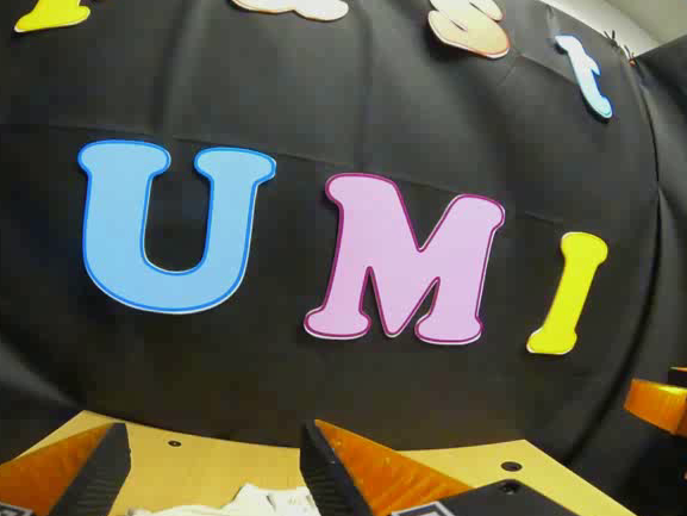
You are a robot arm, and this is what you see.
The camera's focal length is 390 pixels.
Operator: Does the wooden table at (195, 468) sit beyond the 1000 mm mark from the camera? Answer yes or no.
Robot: no
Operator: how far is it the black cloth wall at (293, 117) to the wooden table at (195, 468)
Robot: 718 mm
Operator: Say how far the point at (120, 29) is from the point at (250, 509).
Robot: 979 mm
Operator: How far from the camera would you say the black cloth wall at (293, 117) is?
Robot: 602 mm
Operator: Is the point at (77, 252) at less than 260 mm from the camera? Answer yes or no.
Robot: no
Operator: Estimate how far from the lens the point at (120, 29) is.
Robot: 507 mm
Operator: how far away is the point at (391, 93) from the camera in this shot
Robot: 635 mm
